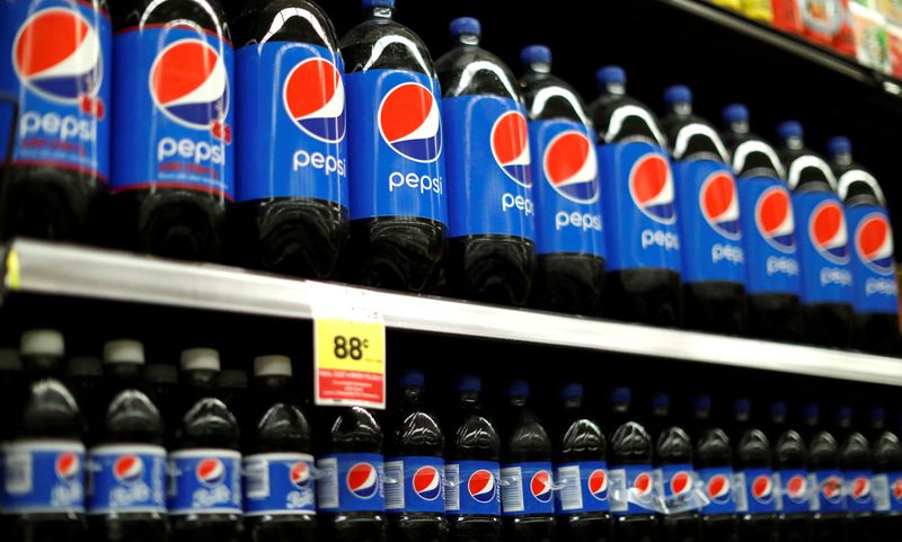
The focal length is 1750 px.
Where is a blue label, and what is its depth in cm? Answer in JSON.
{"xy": [174, 109], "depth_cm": 161.8}
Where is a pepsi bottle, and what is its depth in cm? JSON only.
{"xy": [485, 172], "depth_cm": 185.5}
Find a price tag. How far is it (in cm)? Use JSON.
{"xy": [348, 351], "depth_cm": 163.4}
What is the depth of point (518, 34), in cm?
234.1
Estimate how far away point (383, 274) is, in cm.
179.6
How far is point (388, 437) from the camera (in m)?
1.804
